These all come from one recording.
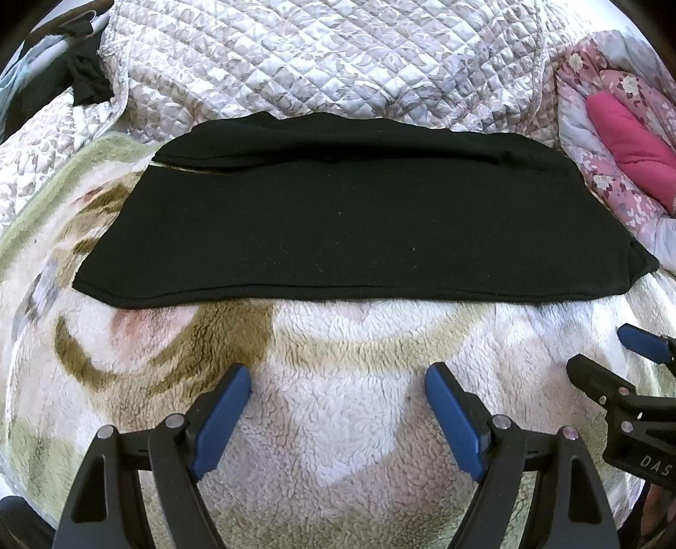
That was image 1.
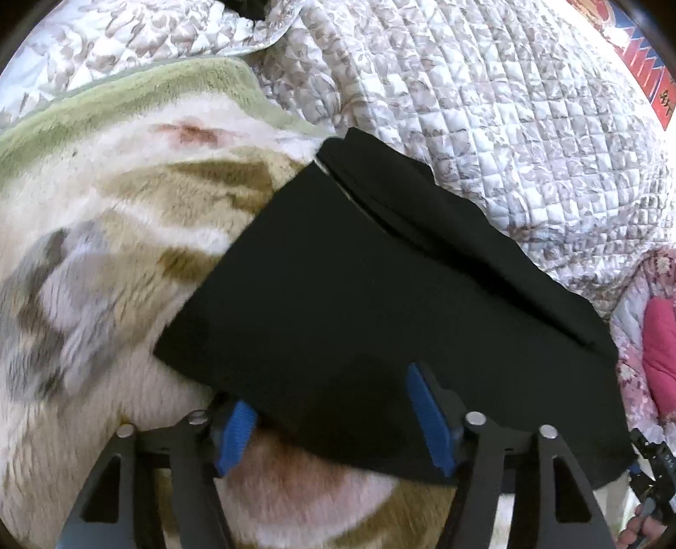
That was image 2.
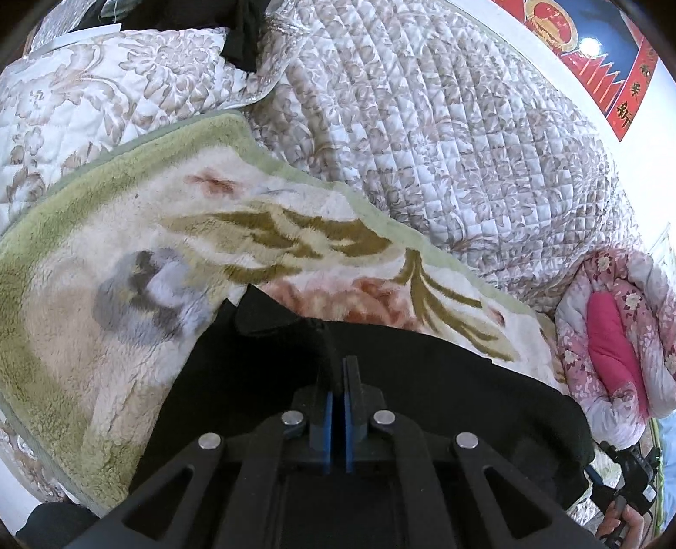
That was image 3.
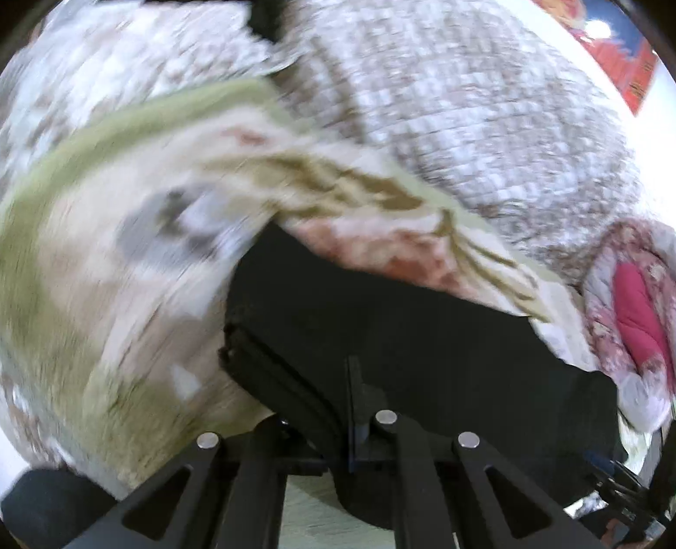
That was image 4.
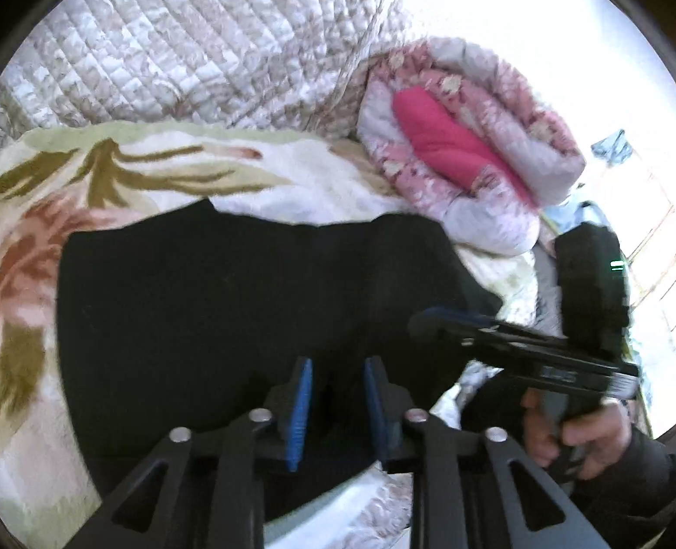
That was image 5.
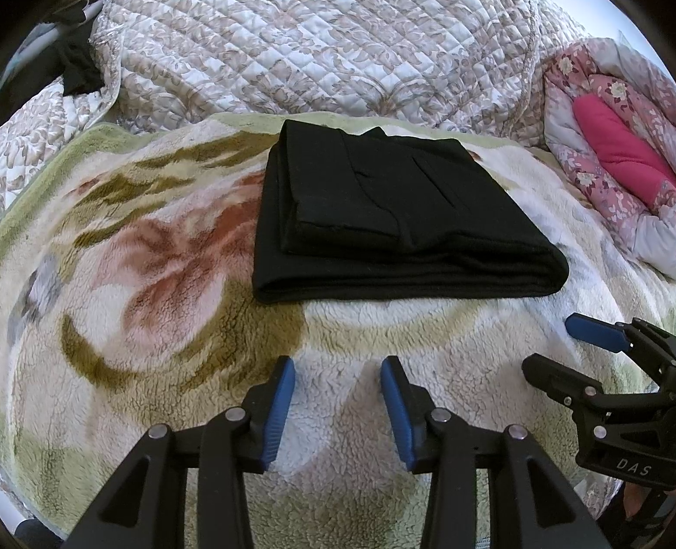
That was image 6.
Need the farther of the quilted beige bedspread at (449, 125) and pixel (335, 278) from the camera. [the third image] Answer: The quilted beige bedspread at (449, 125) lies farther out.
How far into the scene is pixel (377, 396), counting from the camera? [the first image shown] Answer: The camera is 10.3 cm from pixel (377, 396).
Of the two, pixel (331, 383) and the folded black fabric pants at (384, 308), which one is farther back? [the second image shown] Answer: The folded black fabric pants at (384, 308) is farther.
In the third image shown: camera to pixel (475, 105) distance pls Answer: Estimated at 38.1 cm.
